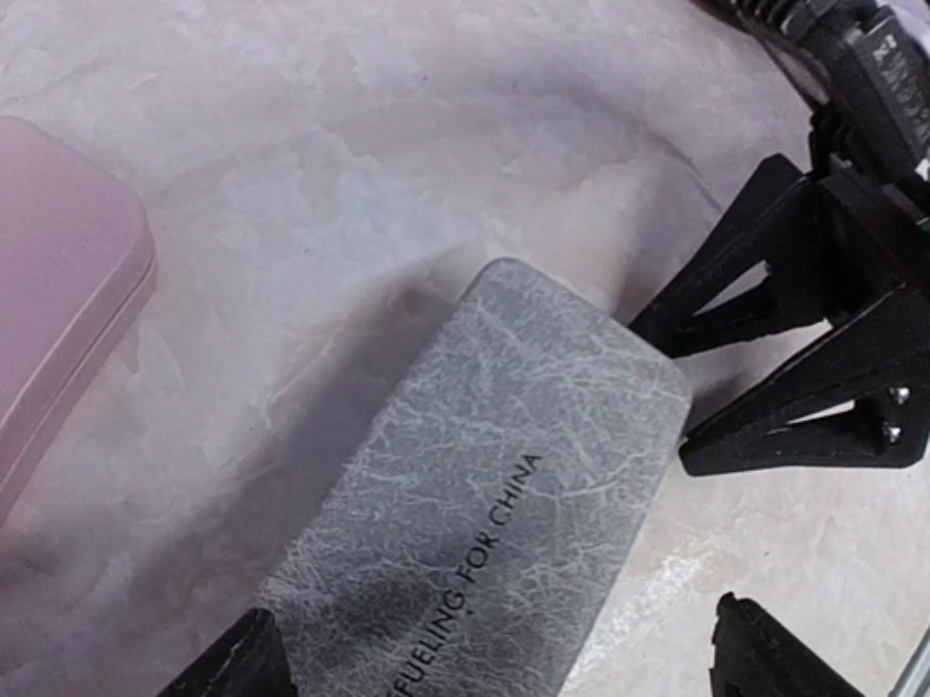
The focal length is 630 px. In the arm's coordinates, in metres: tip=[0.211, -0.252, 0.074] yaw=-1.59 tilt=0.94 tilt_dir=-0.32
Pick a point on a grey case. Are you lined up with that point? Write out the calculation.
Grey case: pixel (492, 491)
Going straight down, the gripper lands at: (449, 633)
Error right in the picture: about 0.009 m
Error up in the picture: about 0.030 m
Picture right, in the arm's axes = (cos(yaw), sin(yaw)) = (cos(-1.59), sin(-1.59)) = (-0.019, -1.000)
Picture up, in the arm's axes = (-sin(yaw), cos(yaw)) = (1.000, -0.019)
Move = error right * picture right + error up * picture up = 0.009 * (-0.019, -1.000) + 0.030 * (1.000, -0.019) = (0.030, -0.010) m
New position = tip + move = (0.211, -0.252) + (0.030, -0.010) = (0.241, -0.262) m
Distance to move = sqrt(0.030^2 + (-0.010)^2) = 0.032 m
Lined up (within 0.02 m)? 0.032 >= 0.02, so no
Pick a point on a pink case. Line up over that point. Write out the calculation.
Pink case: pixel (11, 311)
Going straight down, the gripper lands at: (449, 633)
Error right in the picture: about -0.103 m
Error up in the picture: about 0.058 m
Picture right, in the arm's axes = (cos(yaw), sin(yaw)) = (cos(-1.59), sin(-1.59)) = (-0.019, -1.000)
Picture up, in the arm's axes = (-sin(yaw), cos(yaw)) = (1.000, -0.019)
Move = error right * picture right + error up * picture up = -0.103 * (-0.019, -1.000) + 0.058 * (1.000, -0.019) = (0.060, 0.102) m
New position = tip + move = (0.211, -0.252) + (0.060, 0.102) = (0.271, -0.150) m
Distance to move = sqrt(0.060^2 + 0.102^2) = 0.118 m
Lined up before the move (within 0.02 m)? 0.118 >= 0.02, so no
